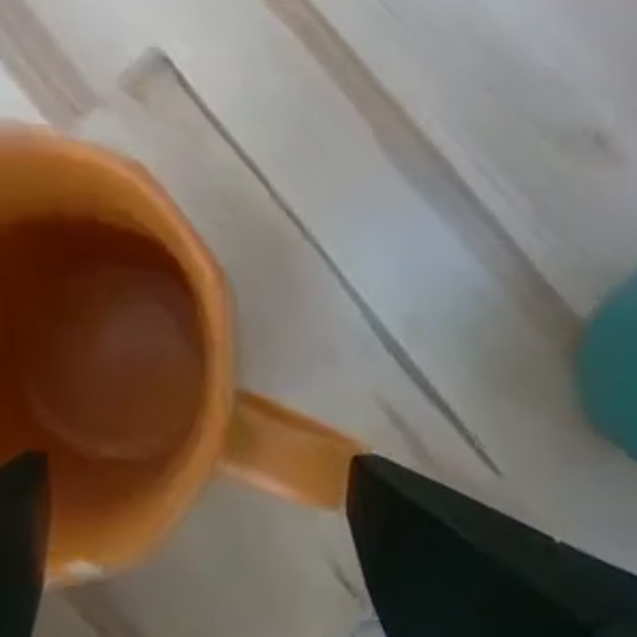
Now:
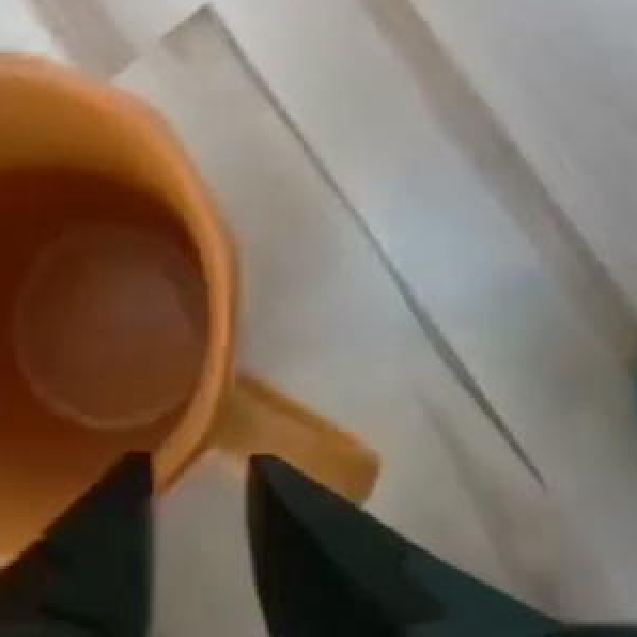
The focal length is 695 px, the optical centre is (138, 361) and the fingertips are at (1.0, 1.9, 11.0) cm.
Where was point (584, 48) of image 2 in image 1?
[502, 73]
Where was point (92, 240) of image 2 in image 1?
[91, 281]
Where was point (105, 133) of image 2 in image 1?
[101, 187]
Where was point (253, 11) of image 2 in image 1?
[203, 56]
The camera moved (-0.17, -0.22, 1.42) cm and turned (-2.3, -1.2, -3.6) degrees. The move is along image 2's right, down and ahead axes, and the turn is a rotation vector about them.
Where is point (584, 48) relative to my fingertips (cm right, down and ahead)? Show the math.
In image 1: (502, 73)
Lens distortion: small
Corrected for the turn = (502, 73) rotated by (2.3, 1.2, 3.6) degrees = (546, 61)
Disparity in x = 546 − 584 = -38 px
Pixels from centre = 546 − 138 = 408 px
Depth = (focal length × move right − pixels from centre × move ahead) / disparity = (695 × (-0.17) − 408 × 1.42) / (-38) = (-118.15 − 579.36) / (-38) = -697.51 / (-38) = 18.4 cm
Right of the camera ≈ 12.0 cm
Down from the camera ≈ -8.4 cm
Offset = (right, down, depth) − fingertips = (12.0, -8.4, 18.4) − (1.0, 1.9, 11.0) = (11.0, -10.3, 7.4) cm
If I closed now, would that point be between the fingertips? no
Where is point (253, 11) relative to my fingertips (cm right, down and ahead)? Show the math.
In image 1: (203, 56)
Lens distortion: small
Corrected for the turn = (203, 56) rotated by (2.3, 1.2, 3.6) degrees = (239, 27)
Disparity in y = 27 − 11 = 16 px
Pixels from centre = 27 − 361 = -334 px
Depth = (focal length × move down − pixels from centre × move ahead) / disparity = (695 × (-0.22) − (-334) × 1.42) / 16 = (-152.9 − (-474.28)) / 16 = 321.38 / 16 = 20.1 cm
Right of the camera = (x − centre x) × depth / focal length = (253 − 138) × 20.1 / 695 = 3.3 cm
Down from the camera = (y − centre y) × depth / focal length = (11 − 361) × 20.1 / 695 = -10.1 cm
Offset = (right, down, depth) − fingertips = (3.3, -10.1, 20.1) − (1.0, 1.9, 11.0) = (2.3, -12.0, 9.1) cm
If I closed now, would that point be between the fingertips? no
